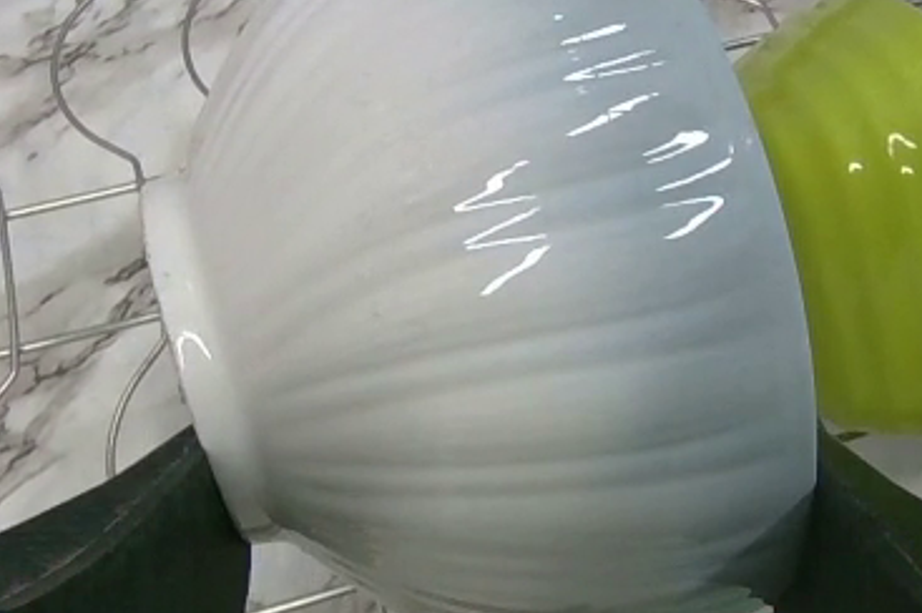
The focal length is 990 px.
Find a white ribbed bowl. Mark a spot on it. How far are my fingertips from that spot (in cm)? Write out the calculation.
Where the fingertips would meet: at (516, 431), depth ≈ 14.9 cm
White ribbed bowl: at (471, 257), depth ≈ 9.9 cm
Ahead = object depth - fingertip depth = 9.9 - 14.9 = -5.0 cm
Right of the fingertips ≈ -0.2 cm
Down from the fingertips ≈ -2.4 cm
Straight-line distance = sqrt(ahead^2 + right^2 + down^2) = sqrt((-5.0)^2 + (-0.2)^2 + (-2.4)^2) = 5.5 cm
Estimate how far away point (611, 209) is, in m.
0.098
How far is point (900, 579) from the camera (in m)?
0.085
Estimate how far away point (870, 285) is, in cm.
19.2
